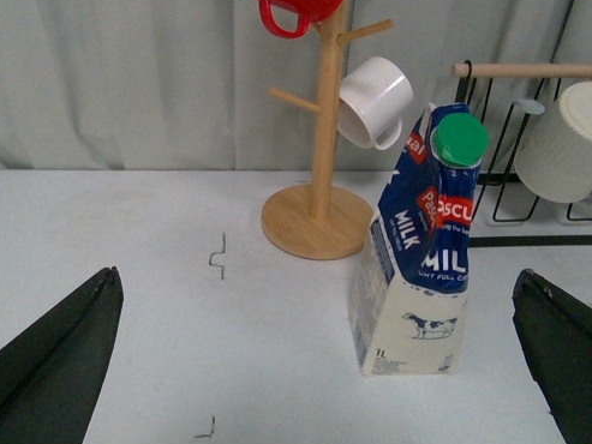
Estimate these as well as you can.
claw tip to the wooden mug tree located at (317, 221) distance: 41.1 centimetres.
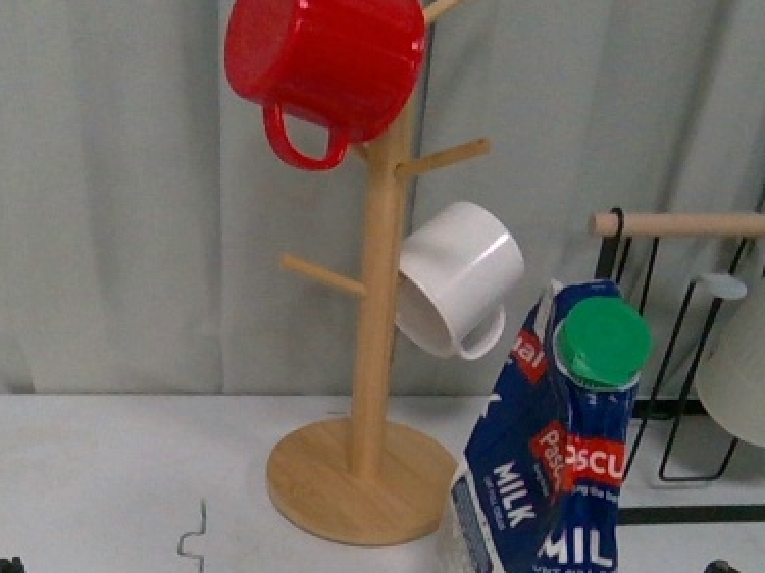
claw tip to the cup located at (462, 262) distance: 37.2 centimetres.
